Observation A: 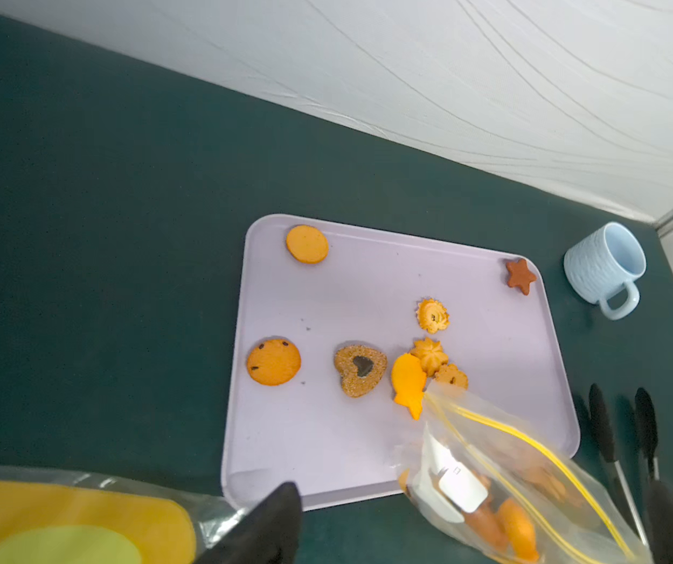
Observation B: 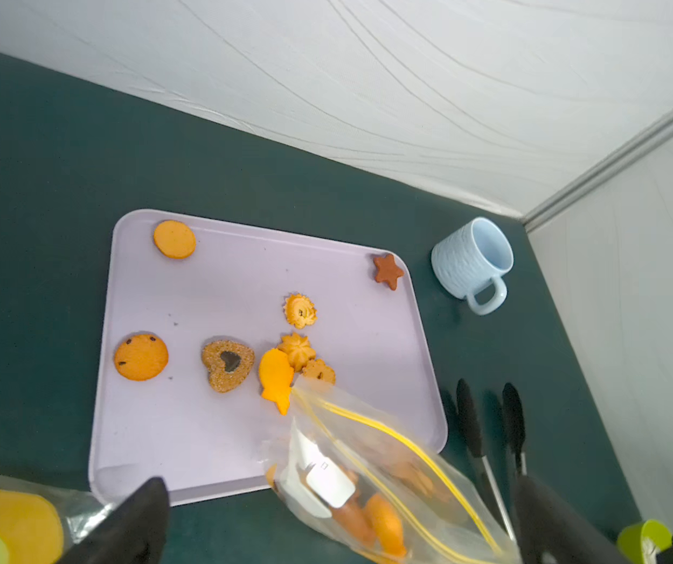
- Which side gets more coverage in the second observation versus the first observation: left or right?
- Right
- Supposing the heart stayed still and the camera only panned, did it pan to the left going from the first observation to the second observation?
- No
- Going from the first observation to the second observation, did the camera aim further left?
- No
